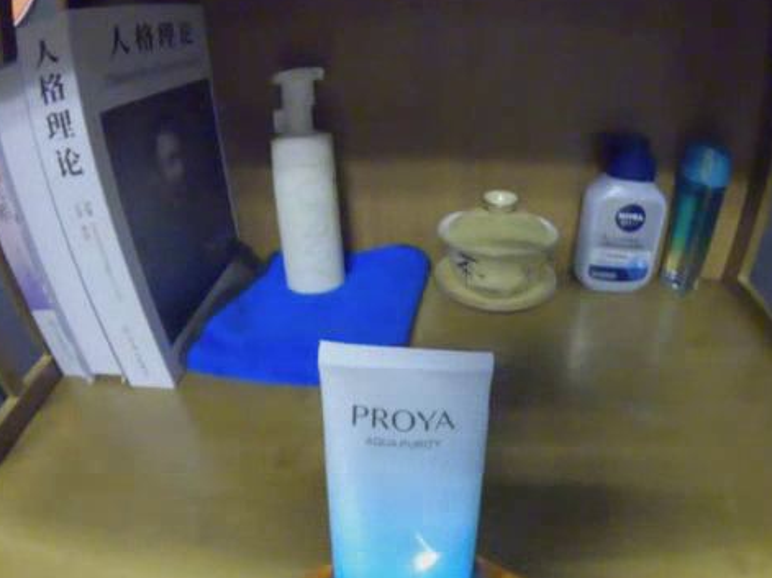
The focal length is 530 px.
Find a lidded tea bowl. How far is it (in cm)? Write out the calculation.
Pixel: (499, 249)
Opposite edges: (441, 251), (554, 251)
Apparent size = 554 − 441 = 113 px
Real size ≈ 7.4 cm
Depth = focal length × real size / apparent size = 530 × 7.4 / 113 = 34.7 cm
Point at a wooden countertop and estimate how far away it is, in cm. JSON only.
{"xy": [659, 487], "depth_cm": 23.0}
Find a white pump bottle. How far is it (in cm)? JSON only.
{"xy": [307, 184], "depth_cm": 32.0}
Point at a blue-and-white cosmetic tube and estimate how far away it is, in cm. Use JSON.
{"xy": [402, 503], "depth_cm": 11.6}
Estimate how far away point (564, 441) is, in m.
0.26
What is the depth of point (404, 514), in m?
0.12
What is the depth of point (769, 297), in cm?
34.6
